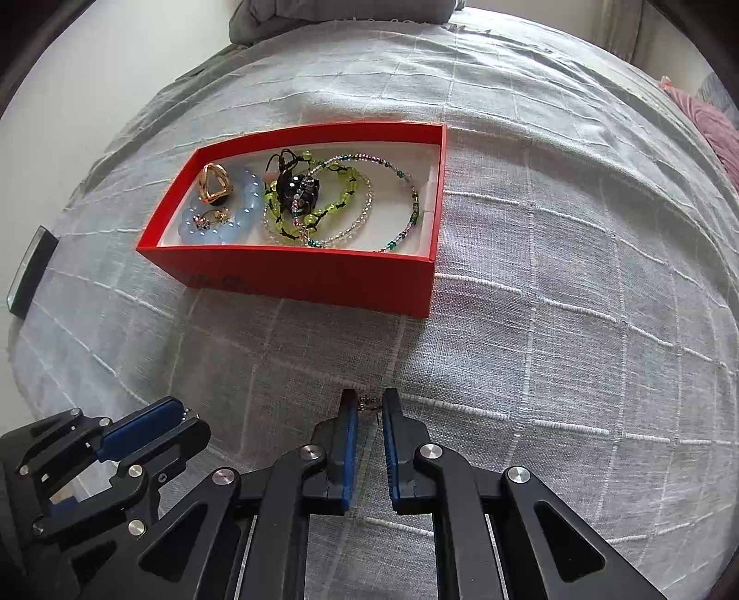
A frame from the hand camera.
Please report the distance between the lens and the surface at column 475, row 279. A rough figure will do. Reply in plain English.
Approximately 15 cm.
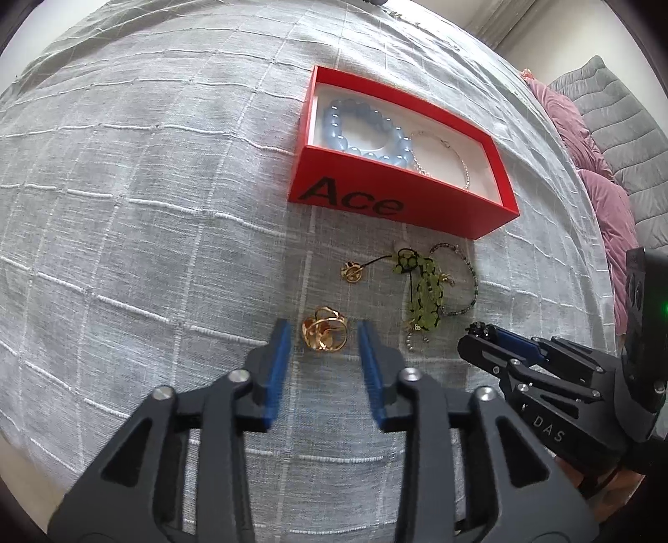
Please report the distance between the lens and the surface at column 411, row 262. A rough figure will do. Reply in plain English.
Approximately 17 cm.
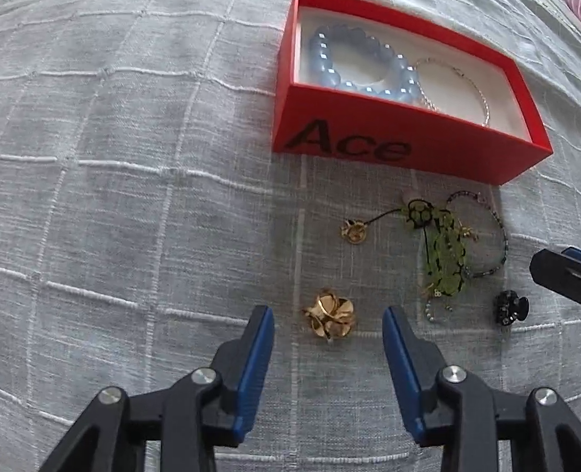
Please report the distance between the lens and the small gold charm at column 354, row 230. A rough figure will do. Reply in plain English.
Approximately 18 cm.
